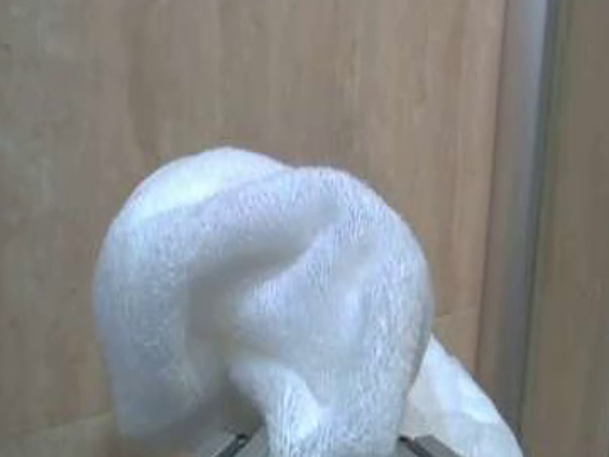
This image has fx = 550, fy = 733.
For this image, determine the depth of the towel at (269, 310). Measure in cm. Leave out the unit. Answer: 16.7
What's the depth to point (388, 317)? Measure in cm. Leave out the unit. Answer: 15.9
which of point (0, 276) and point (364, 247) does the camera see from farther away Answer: point (0, 276)
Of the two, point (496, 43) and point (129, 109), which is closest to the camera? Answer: point (129, 109)
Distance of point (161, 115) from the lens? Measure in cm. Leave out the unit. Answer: 32.2
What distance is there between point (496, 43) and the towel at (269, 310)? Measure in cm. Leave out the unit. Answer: 49.0
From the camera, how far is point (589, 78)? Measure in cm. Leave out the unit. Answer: 55.3
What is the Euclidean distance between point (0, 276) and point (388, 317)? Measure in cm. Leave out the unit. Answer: 20.8
